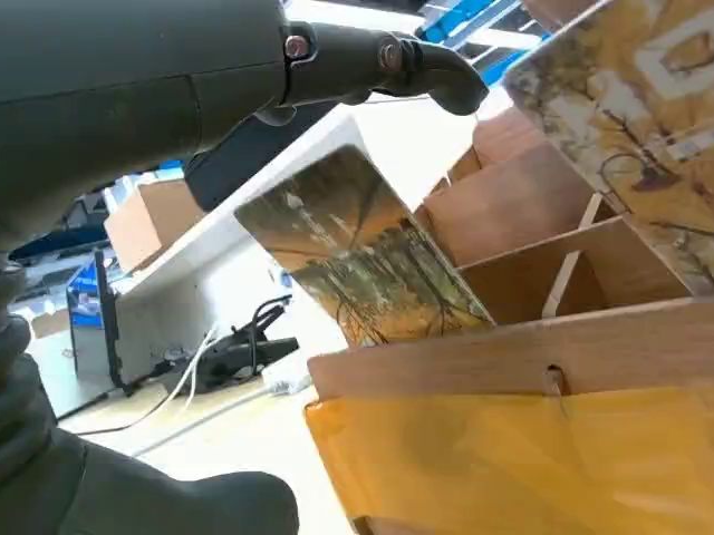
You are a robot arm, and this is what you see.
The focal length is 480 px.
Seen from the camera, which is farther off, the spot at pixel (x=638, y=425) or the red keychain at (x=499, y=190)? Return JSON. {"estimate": null}
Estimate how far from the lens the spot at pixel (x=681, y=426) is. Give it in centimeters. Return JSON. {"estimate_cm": 7.8}
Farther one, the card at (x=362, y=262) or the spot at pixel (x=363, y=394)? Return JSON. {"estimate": "spot at pixel (x=363, y=394)"}
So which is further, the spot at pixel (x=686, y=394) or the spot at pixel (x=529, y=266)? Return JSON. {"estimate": "spot at pixel (x=529, y=266)"}
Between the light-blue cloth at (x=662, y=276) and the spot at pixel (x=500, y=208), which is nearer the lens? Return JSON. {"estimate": null}
